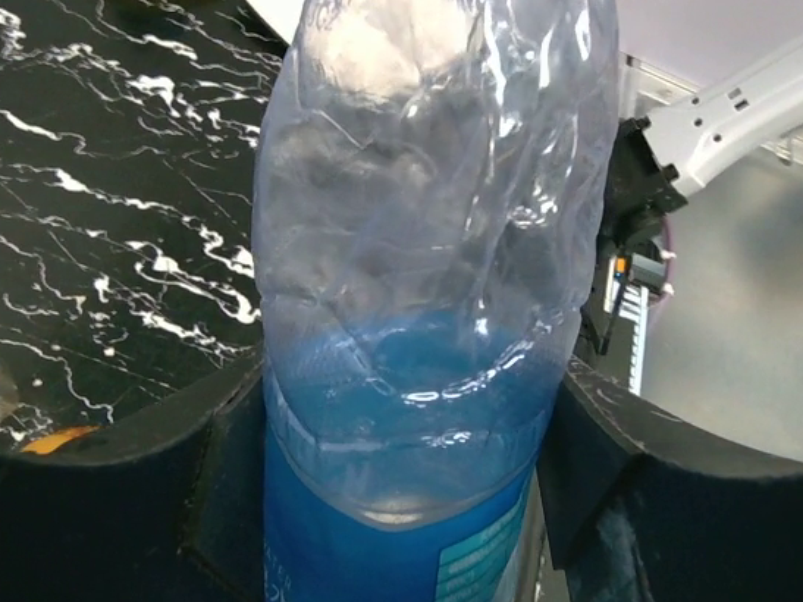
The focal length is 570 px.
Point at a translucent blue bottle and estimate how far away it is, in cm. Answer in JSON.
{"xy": [439, 128], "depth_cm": 7.9}
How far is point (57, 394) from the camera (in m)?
0.402
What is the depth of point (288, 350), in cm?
8.8
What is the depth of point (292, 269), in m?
0.086
